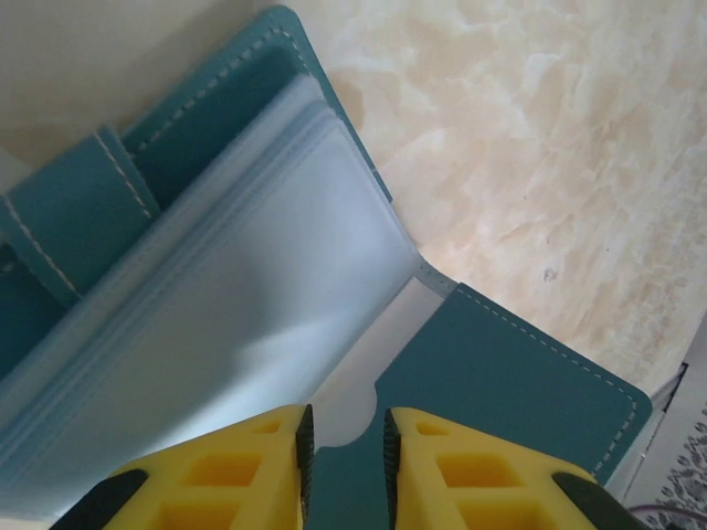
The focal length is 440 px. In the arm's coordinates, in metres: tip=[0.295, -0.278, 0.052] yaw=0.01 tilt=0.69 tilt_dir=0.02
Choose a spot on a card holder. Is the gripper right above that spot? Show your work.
Card holder: pixel (519, 375)
Spot straight below the gripper: (284, 365)
Gap right in the image ≈ 0.053 m
Gap up in the image ≈ -0.007 m
Image right, in the arm's axes = (cos(yaw), sin(yaw)) = (cos(0.01), sin(0.01)) = (1.000, 0.010)
Image up, in the arm's axes = (-sin(yaw), cos(yaw)) = (-0.010, 1.000)
Move = gap right · image right + gap up · image up = 0.053 · (1.000, 0.010) + (-0.007) · (-0.010, 1.000) = (0.053, -0.006) m
New position = tip + move = (0.295, -0.278) + (0.053, -0.006) = (0.348, -0.284) m
Length of the move = √(0.053² + (-0.006)²) = 0.053 m
Lined up (within 0.02 m)? 0.053 ≥ 0.02, so no
